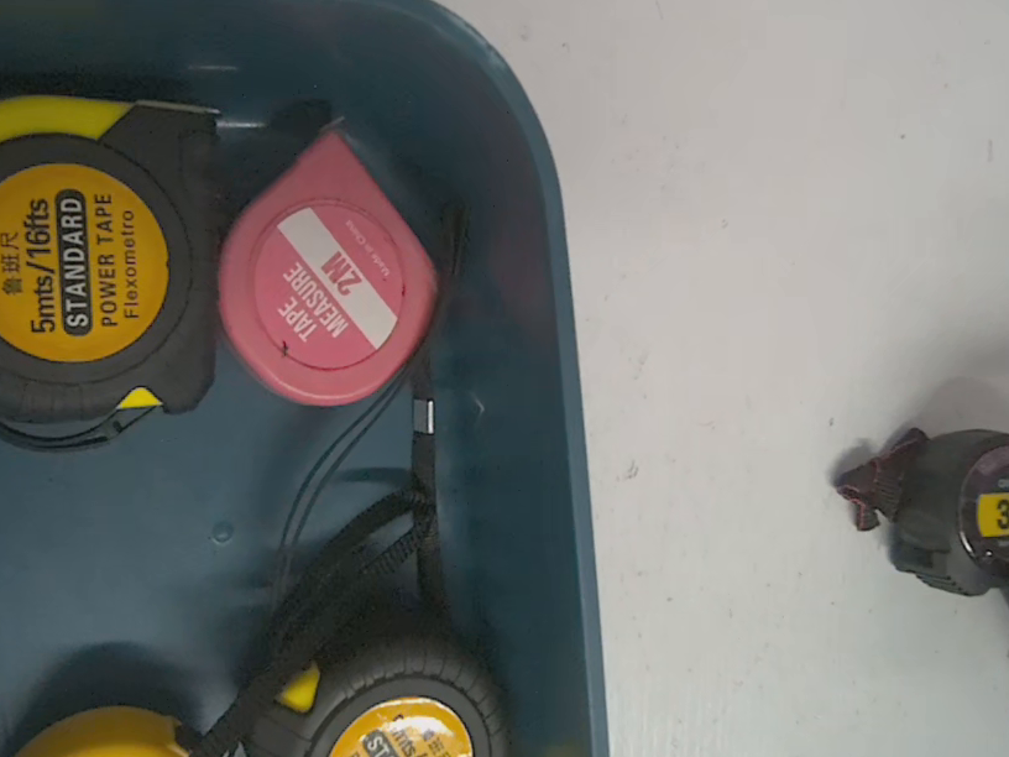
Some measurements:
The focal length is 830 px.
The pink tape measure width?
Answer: About 0.057 m across.
